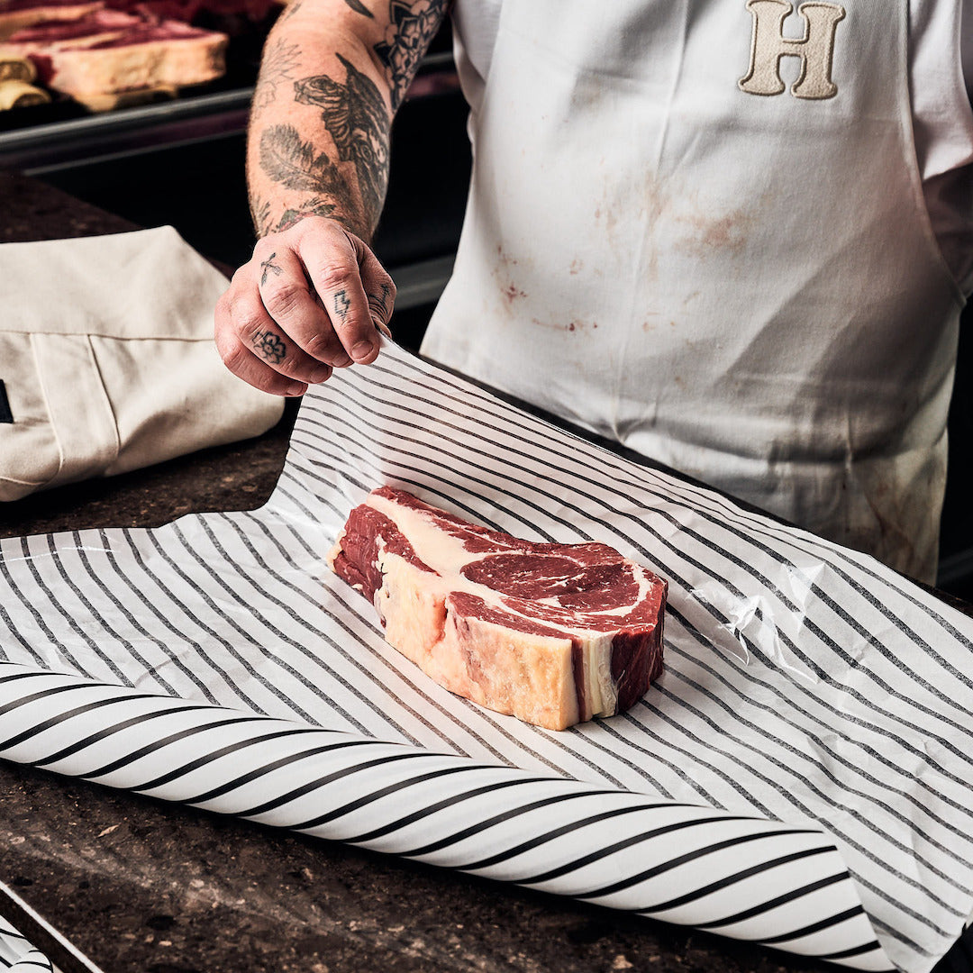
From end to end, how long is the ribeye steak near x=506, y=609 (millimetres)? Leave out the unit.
190
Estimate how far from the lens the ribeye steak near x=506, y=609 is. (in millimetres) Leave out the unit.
945
